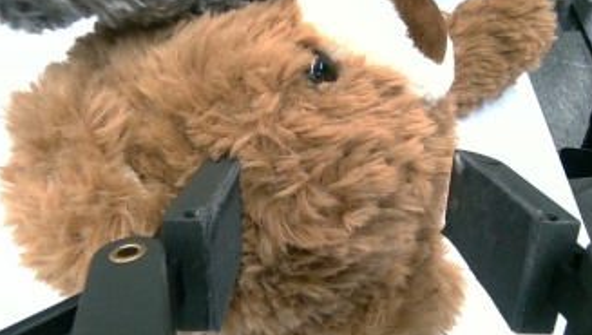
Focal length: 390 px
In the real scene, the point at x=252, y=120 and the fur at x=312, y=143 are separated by 1.8cm, point to point.
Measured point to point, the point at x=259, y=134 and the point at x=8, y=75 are 27.0cm apart.
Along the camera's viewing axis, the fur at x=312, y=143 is 9.8cm out.
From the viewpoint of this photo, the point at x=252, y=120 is 10.4cm away.
